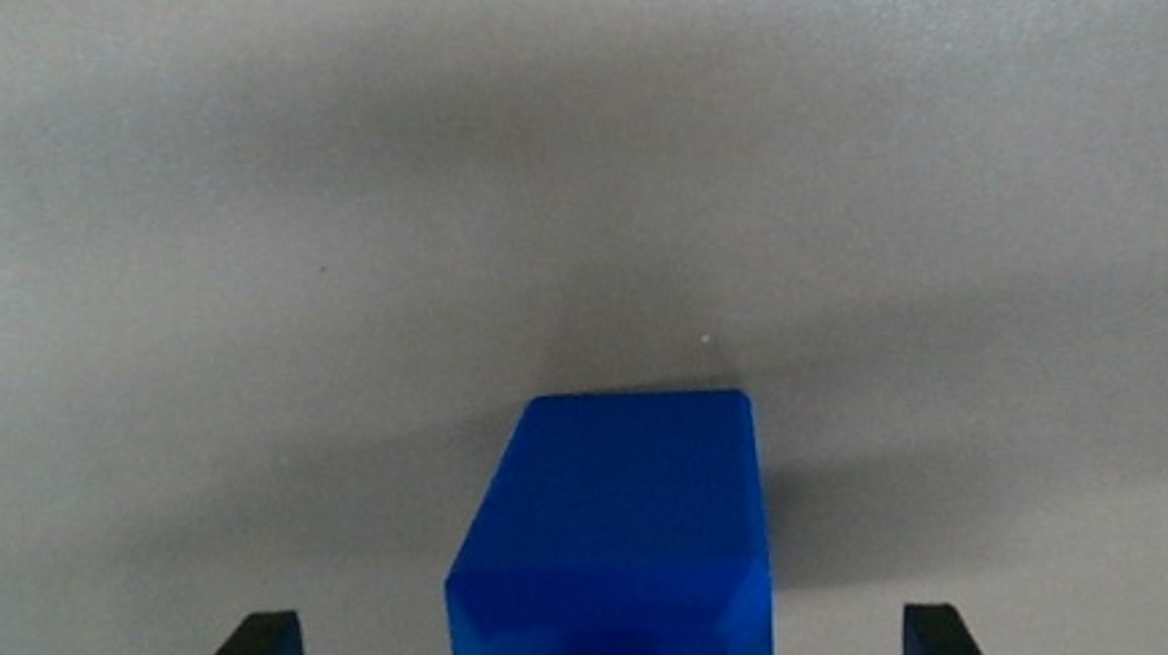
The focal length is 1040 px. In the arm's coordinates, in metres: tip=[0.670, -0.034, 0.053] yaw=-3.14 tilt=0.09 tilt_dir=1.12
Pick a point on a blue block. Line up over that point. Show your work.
Blue block: pixel (613, 637)
Where the gripper would land: (613, 603)
Error right in the picture ~ 0.001 m
Error up in the picture ~ 0.004 m
Picture right, in the arm's axes = (cos(yaw), sin(yaw)) = (cos(-3.14), sin(-3.14)) = (-1.000, -0.002)
Picture up, in the arm's axes = (-sin(yaw), cos(yaw)) = (0.002, -1.000)
Move = error right * picture right + error up * picture up = 0.001 * (-1.000, -0.002) + 0.004 * (0.002, -1.000) = (-0.001, -0.004) m
Goal = tip + move = (0.670, -0.034) + (-0.001, -0.004) = (0.669, -0.038) m
Distance to move = sqrt((-0.001)**2 + (-0.004)**2) = 0.004 m
Lined up before the move (within 0.02 m)? 0.004 < 0.02, so yes
